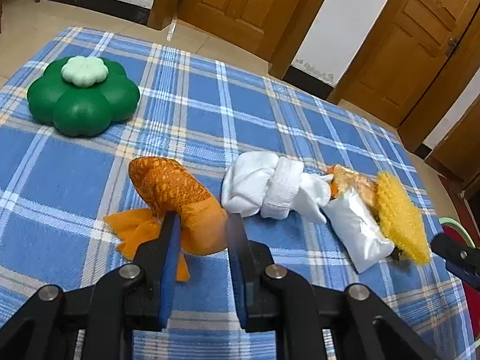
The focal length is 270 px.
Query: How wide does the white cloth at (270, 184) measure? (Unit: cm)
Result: 4.4
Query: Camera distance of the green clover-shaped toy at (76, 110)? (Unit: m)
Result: 0.181
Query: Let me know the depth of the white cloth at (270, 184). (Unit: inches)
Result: 7.0
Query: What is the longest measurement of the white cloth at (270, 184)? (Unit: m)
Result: 0.080
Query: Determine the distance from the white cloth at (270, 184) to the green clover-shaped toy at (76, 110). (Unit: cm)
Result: 14.7
